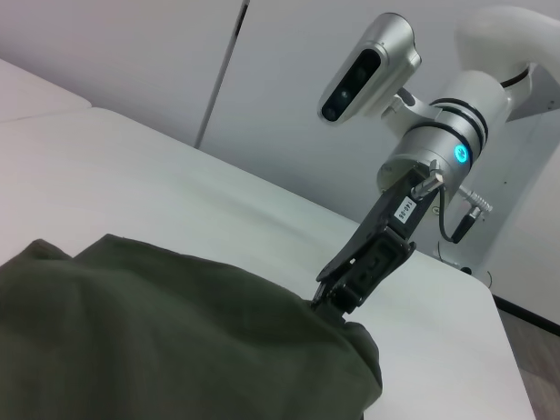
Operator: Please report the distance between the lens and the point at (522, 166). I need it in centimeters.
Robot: roughly 197.9 cm
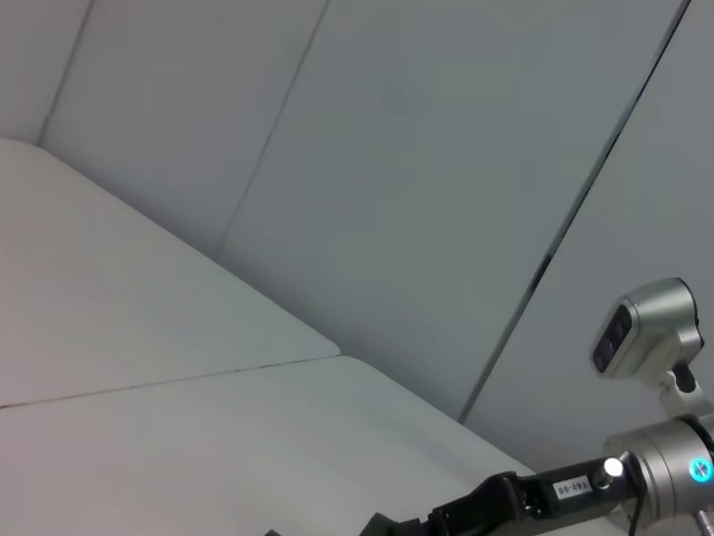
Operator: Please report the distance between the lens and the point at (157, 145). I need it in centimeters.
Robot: roughly 107.9 cm
